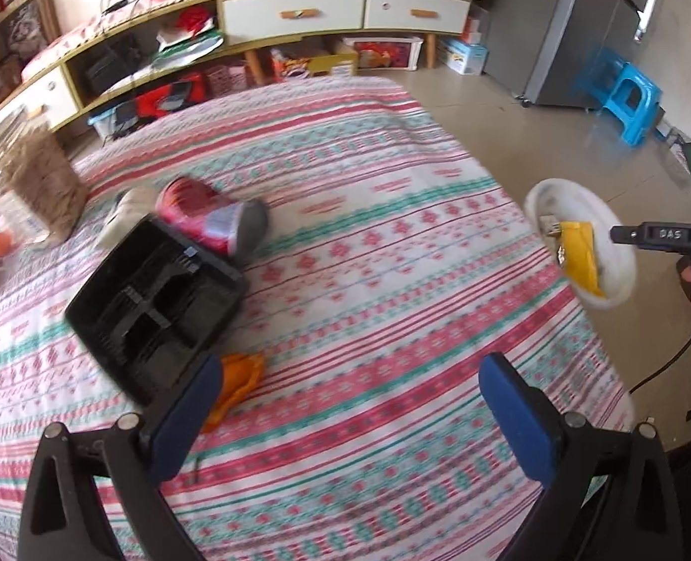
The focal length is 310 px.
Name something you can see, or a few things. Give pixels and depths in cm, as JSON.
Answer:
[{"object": "table", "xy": [389, 304], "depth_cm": 22.1}, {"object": "orange scrap", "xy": [241, 380], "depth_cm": 17.7}, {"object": "red can", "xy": [209, 218], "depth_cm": 19.5}, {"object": "black tray", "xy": [155, 301], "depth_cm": 18.6}]

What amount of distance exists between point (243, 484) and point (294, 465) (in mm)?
37

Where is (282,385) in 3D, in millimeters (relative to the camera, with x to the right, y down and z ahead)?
(-41, 68, 190)

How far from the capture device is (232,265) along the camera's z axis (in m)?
0.204

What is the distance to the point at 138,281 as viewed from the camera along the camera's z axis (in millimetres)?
203

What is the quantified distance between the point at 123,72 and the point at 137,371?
1012mm

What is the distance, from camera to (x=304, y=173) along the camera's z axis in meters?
0.280

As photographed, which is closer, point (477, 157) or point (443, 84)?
point (477, 157)

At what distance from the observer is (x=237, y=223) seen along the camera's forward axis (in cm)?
19.6

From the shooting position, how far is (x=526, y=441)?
0.068 metres

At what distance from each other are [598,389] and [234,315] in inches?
12.14

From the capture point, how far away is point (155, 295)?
0.187m

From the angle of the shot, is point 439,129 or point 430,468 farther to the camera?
point 439,129

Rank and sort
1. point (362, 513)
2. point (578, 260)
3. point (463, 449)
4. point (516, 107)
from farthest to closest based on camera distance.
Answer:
point (516, 107) > point (578, 260) > point (463, 449) > point (362, 513)

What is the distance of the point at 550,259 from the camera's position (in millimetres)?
253

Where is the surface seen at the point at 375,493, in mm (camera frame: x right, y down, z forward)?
(18, 132, 157)

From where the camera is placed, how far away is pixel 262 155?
0.290 m

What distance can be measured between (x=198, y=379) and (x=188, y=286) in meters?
0.147
